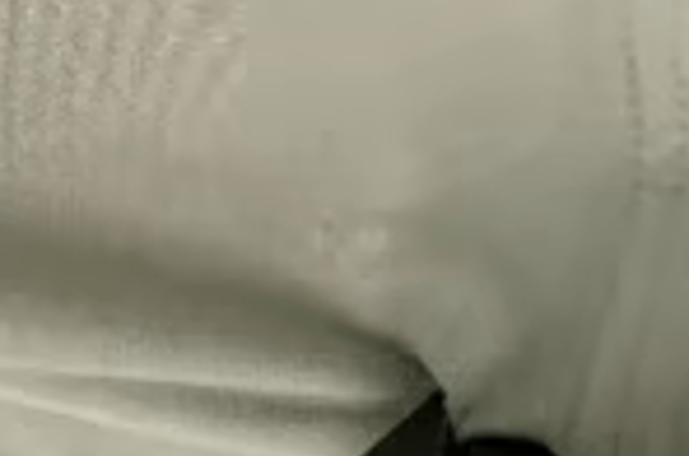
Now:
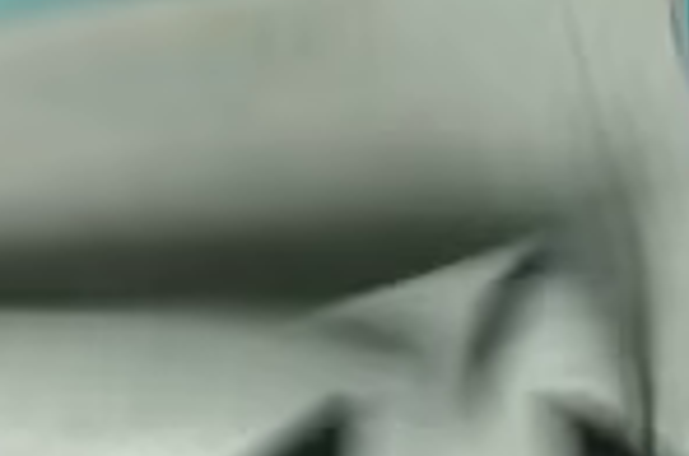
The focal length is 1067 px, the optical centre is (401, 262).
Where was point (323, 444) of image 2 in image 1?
on the gripper
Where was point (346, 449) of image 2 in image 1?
on the gripper
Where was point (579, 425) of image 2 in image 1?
on the gripper
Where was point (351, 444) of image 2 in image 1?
on the gripper
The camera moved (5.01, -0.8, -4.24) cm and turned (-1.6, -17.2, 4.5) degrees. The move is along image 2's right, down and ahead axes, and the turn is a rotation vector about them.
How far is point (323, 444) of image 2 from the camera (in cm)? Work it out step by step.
Same point in image 1: it moves with the camera, so can't triangulate
Depth: about 14.4 cm
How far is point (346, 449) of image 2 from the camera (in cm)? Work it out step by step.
Same point in image 1: it moves with the camera, so can't triangulate
Depth: about 14.3 cm
